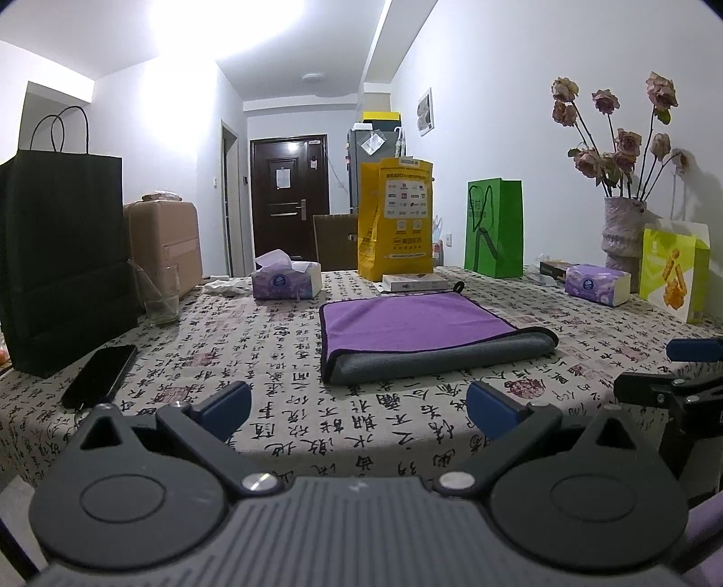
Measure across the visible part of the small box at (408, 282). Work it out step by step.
True span ≈ 14.6 cm
Edges: (381, 283), (448, 281)
Span in the image = √((448 - 381)² + (283 - 281)²) = 67 px
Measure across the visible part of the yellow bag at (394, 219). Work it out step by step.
True span ≈ 19.0 cm
Edges: (358, 220), (432, 219)
Span in the image = √((432 - 358)² + (220 - 219)²) = 74 px
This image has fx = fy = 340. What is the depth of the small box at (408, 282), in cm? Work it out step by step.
Depth = focal length · true span / span in the image = 340 · 14.6 / 67 = 74.1 cm
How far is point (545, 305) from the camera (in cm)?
58.7
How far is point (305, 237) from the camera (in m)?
4.791
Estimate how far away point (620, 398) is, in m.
0.147
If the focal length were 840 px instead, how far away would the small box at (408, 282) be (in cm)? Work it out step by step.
Depth = focal length · true span / span in the image = 840 · 14.6 / 67 = 183.0 cm
